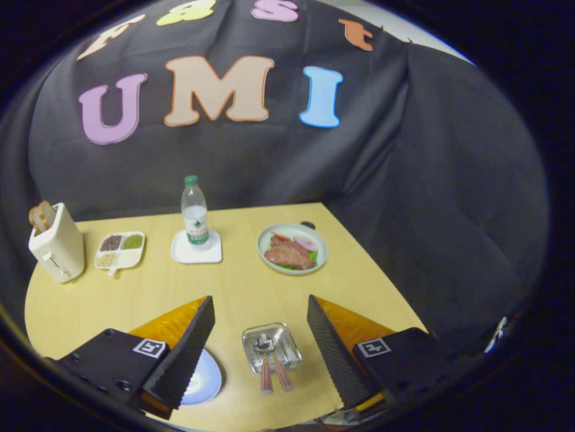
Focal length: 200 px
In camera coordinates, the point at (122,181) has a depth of 51.9 cm.
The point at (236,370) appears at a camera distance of 23.7 cm.
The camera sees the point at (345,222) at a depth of 97.1 cm.
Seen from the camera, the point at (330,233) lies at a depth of 67.9 cm.
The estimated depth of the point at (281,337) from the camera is 24.7 cm.
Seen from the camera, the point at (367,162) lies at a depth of 79.9 cm.
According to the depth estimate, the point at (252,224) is 65.2 cm from the camera.
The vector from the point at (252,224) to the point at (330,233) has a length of 27.3 cm.
